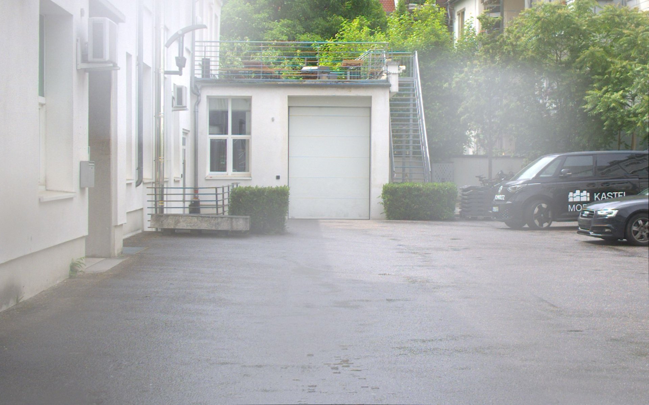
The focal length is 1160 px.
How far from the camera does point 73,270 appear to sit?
13329mm

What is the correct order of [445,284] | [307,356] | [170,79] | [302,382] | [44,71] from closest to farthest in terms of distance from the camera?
1. [302,382]
2. [307,356]
3. [44,71]
4. [445,284]
5. [170,79]

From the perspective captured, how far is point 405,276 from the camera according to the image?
15014mm

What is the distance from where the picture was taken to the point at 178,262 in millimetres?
15930

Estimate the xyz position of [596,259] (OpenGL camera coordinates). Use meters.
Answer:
(4.19, -0.92, -17.68)

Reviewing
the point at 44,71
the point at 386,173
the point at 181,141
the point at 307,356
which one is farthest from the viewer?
the point at 386,173

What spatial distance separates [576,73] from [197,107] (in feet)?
47.0

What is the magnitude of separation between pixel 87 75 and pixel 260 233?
29.6 feet

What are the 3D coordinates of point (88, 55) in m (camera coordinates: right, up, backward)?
(-2.79, 1.70, -13.81)

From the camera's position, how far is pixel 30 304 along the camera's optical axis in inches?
443

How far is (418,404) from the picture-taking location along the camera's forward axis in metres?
6.76

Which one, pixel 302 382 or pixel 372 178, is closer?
pixel 302 382

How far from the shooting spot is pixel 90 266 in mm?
14325

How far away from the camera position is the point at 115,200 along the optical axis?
1682 cm

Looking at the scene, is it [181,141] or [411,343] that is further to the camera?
[181,141]

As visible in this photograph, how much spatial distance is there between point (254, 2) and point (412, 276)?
47.3 m

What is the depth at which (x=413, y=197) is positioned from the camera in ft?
104

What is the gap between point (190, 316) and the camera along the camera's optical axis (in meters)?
10.7

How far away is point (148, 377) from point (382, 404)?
1.60 metres

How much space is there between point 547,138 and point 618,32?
15.8ft

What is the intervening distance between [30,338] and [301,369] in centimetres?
258

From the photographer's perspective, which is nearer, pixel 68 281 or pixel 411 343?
pixel 411 343

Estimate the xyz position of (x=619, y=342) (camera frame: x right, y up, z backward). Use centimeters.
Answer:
(242, -116, -945)
